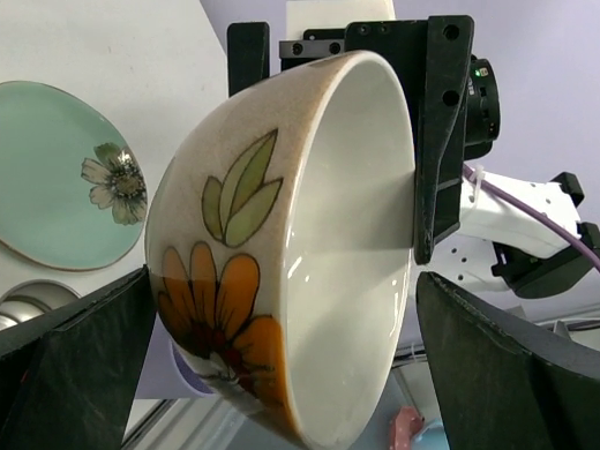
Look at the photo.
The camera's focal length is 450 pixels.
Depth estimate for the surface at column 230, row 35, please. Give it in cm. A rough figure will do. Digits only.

22

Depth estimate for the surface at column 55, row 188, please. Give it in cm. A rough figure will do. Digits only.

46

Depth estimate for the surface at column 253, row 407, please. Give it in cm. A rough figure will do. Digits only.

10

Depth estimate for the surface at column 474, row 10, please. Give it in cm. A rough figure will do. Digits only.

73

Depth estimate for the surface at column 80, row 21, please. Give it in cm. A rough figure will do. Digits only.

56

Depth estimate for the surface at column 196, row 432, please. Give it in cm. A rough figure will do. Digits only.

51

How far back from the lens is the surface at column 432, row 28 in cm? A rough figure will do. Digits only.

20

